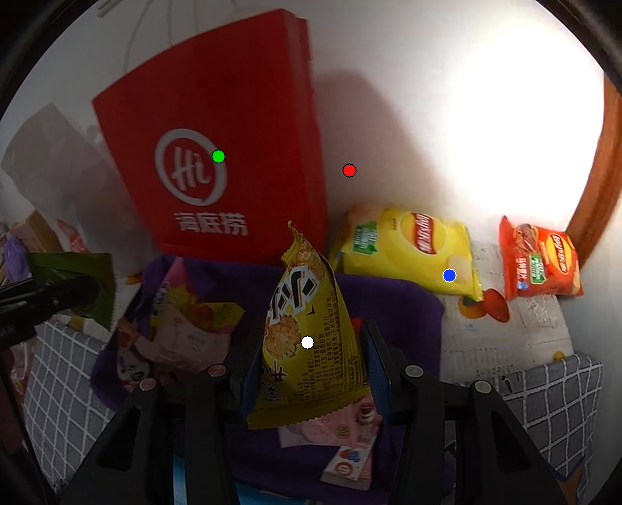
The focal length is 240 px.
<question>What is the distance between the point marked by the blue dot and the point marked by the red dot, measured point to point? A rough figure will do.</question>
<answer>178 mm</answer>
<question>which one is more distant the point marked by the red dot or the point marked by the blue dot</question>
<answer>The point marked by the red dot</answer>
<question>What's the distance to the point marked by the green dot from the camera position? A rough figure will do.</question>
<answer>172 mm</answer>
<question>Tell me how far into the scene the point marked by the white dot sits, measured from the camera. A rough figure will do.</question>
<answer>83 mm</answer>
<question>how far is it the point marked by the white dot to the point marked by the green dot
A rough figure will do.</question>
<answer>168 mm</answer>
